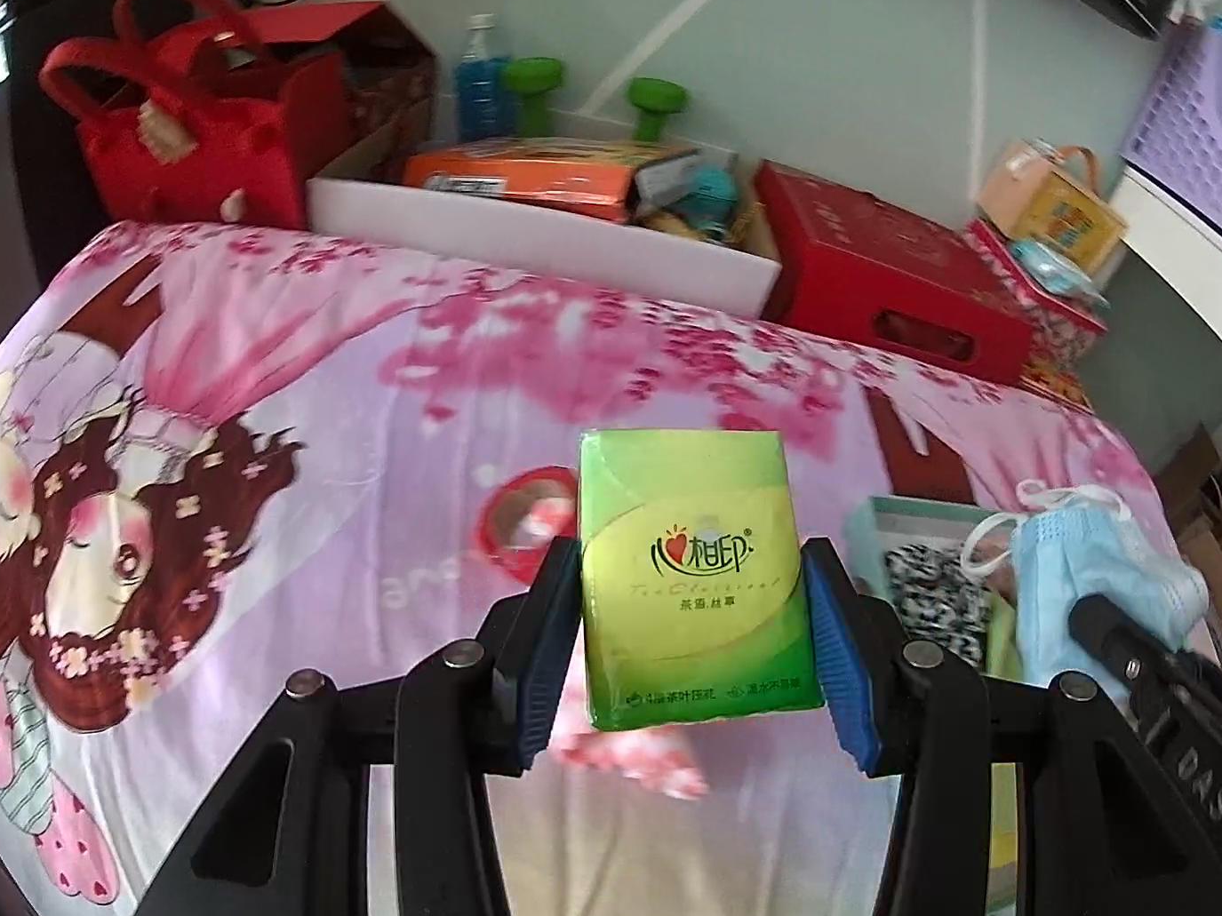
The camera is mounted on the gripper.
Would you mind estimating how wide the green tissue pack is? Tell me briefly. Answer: Looks like 4.4 centimetres.
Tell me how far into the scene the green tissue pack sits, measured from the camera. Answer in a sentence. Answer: Its depth is about 10.3 centimetres.
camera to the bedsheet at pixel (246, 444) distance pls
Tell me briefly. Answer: Looks like 21.3 centimetres.
